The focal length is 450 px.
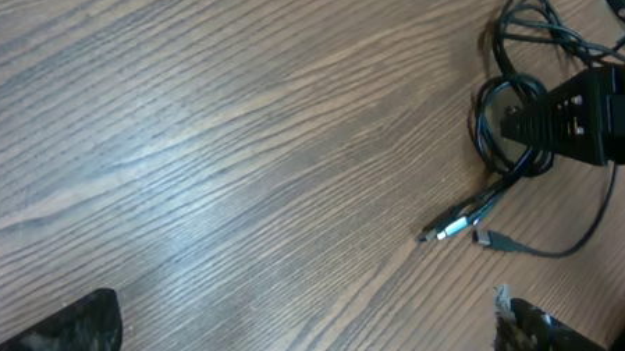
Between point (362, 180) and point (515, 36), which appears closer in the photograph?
point (362, 180)

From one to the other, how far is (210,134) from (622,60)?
47.8cm

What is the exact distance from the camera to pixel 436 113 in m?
0.406

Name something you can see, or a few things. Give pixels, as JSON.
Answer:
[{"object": "cables", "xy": [524, 100]}]

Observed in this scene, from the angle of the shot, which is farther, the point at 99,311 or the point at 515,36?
the point at 515,36

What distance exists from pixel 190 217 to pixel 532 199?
31.6 centimetres

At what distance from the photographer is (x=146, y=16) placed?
1.068 feet

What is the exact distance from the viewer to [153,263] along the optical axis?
0.983 ft

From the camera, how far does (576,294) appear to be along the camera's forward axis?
42.8 cm

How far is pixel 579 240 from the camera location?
0.442m

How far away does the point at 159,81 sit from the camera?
1.053ft

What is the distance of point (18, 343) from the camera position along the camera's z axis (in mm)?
70

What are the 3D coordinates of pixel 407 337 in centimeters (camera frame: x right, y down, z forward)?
(7.4, 12.6, 35.7)

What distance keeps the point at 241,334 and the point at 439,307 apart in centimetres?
16.3

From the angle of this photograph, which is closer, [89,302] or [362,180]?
[89,302]

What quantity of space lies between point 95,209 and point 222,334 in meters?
0.117

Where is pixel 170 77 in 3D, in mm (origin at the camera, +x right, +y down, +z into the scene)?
(-102, -71, 324)

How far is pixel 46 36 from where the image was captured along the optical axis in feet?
0.980
